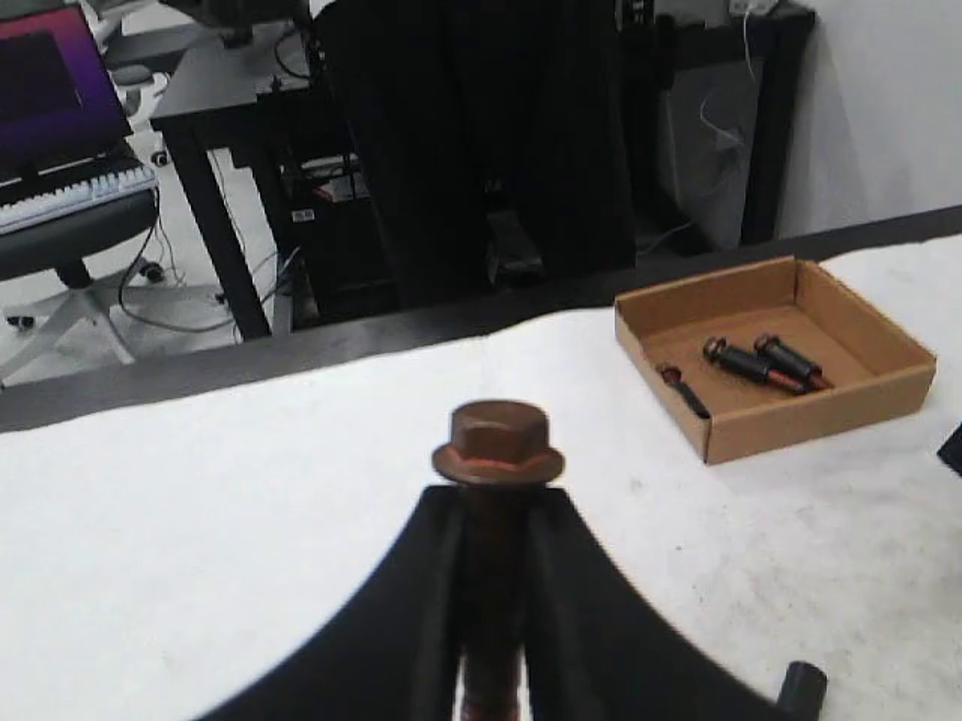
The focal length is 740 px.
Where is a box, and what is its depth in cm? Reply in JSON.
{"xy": [887, 394], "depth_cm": 46.1}
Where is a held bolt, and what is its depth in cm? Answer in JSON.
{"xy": [498, 446], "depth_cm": 10.8}
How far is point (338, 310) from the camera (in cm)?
180.0
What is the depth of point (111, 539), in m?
0.462
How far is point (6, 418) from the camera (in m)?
0.580
